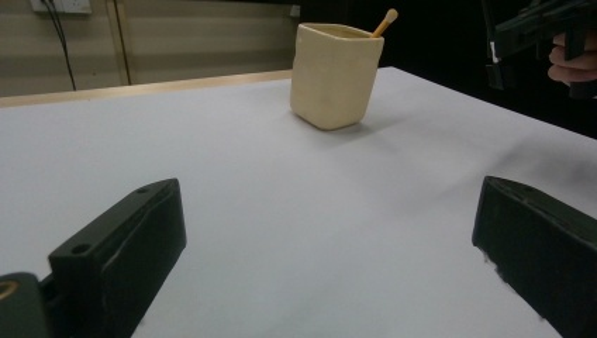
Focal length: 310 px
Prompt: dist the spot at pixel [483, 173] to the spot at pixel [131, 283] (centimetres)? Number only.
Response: 36.9

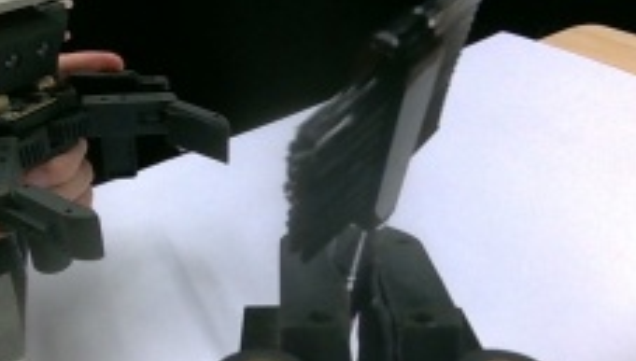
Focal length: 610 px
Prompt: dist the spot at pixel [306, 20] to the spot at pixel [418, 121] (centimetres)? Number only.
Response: 91.9

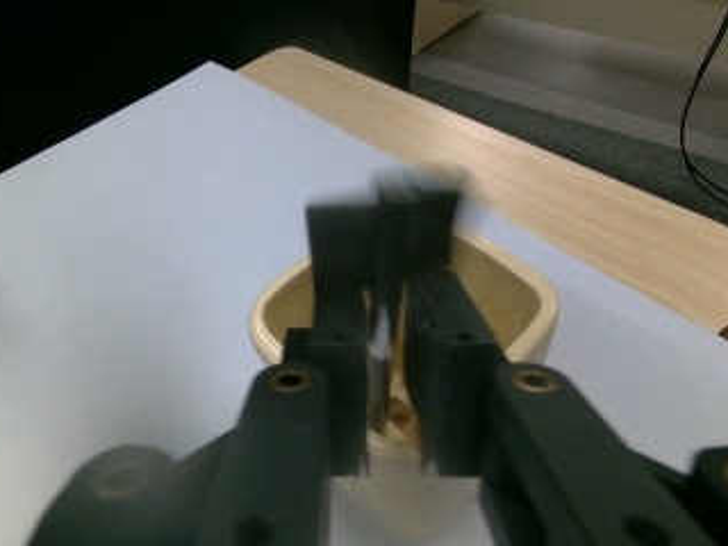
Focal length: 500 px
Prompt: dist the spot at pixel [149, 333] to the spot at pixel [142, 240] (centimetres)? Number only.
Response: 9.0

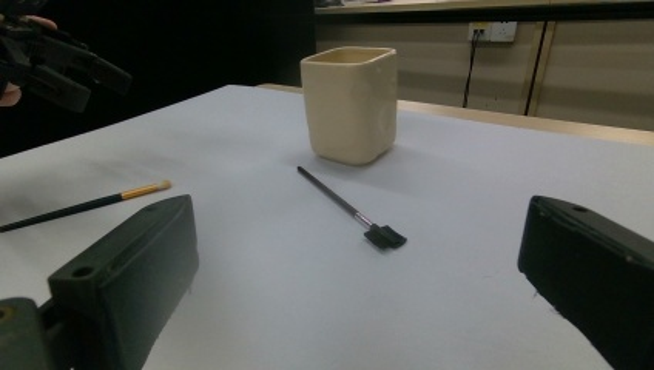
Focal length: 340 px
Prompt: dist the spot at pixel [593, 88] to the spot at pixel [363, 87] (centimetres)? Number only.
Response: 132.4

